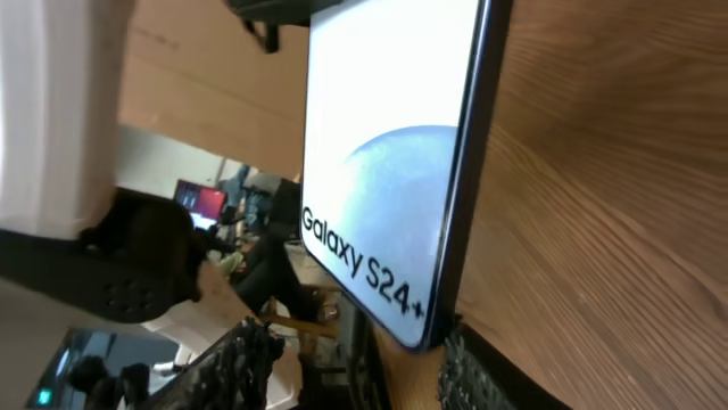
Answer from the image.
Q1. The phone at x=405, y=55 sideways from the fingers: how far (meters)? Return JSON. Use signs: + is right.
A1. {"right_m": 0.010}

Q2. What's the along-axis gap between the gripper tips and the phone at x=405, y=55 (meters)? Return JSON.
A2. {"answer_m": 0.020}

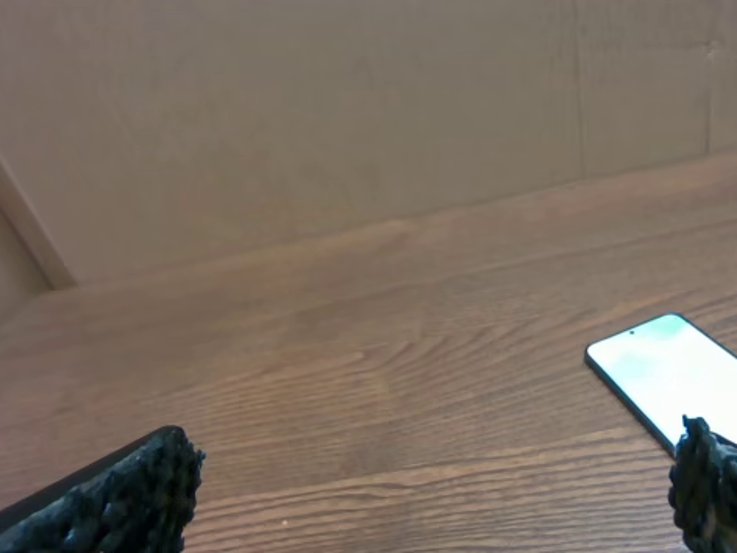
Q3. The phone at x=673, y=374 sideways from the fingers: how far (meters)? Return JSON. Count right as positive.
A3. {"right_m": 0.143}

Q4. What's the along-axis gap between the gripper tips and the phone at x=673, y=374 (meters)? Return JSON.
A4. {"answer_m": 0.179}

